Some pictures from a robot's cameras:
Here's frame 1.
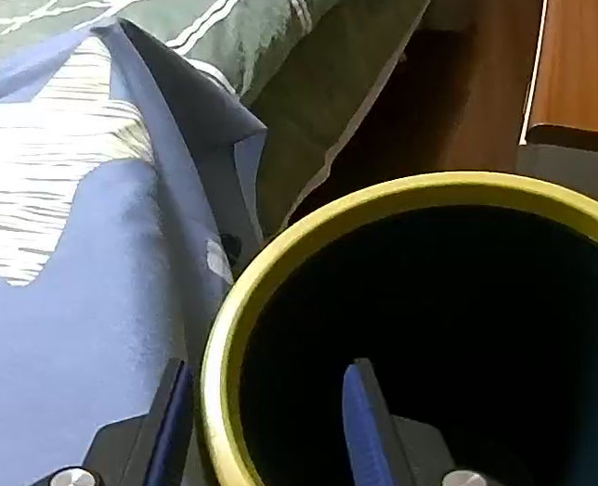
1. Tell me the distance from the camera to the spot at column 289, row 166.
approx. 1006 millimetres
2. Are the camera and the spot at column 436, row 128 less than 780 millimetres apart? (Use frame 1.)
no
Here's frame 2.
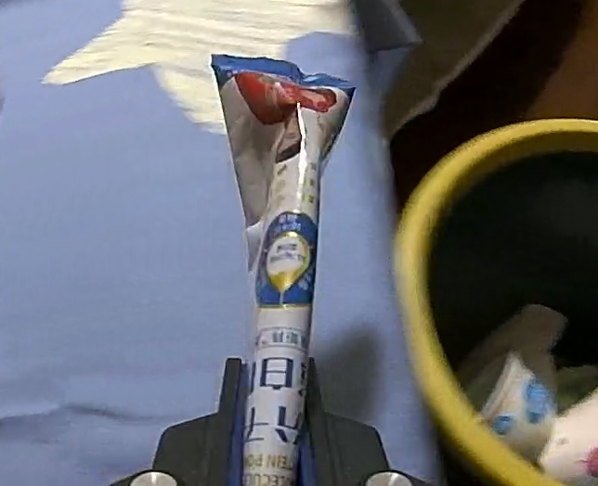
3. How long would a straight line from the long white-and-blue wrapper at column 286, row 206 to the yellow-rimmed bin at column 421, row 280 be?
approx. 147 millimetres
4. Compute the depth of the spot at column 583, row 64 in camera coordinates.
approx. 1575 millimetres
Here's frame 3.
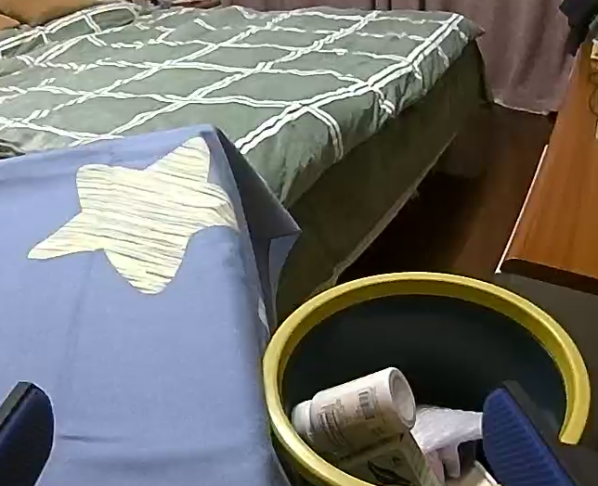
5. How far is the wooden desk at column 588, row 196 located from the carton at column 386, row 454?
approx. 666 millimetres
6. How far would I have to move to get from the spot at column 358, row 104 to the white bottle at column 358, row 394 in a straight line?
approx. 1014 millimetres
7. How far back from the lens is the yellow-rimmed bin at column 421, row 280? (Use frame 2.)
approx. 247 millimetres
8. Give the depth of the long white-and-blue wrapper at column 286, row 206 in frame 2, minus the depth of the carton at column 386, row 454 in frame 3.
-265 millimetres
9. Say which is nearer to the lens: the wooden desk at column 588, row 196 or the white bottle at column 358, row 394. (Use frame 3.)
the white bottle
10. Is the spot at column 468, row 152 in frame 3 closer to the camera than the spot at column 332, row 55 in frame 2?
no
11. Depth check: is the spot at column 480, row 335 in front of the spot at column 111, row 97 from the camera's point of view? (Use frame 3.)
yes
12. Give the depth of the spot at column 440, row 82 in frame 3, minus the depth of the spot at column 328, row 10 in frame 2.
1447 millimetres
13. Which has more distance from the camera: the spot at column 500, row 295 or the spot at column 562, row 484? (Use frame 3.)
the spot at column 500, row 295
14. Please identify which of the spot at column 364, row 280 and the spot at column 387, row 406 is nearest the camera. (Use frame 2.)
the spot at column 387, row 406
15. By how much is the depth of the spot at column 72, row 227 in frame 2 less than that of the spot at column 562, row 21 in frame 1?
471 millimetres
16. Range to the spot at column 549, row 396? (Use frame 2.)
approx. 337 millimetres
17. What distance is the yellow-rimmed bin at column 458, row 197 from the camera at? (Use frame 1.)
approx. 312 millimetres
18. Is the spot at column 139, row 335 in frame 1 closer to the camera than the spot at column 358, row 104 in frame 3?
yes
